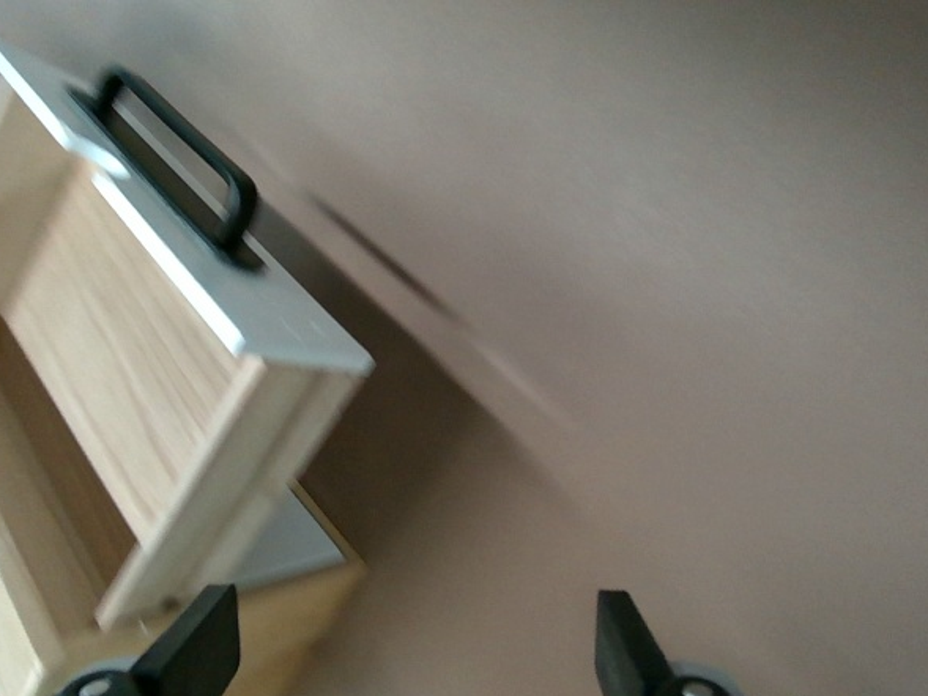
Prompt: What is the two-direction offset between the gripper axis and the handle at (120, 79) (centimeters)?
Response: 18.2 centimeters left, then 20.9 centimeters up.

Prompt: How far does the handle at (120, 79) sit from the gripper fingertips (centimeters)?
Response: 34.6 centimeters.

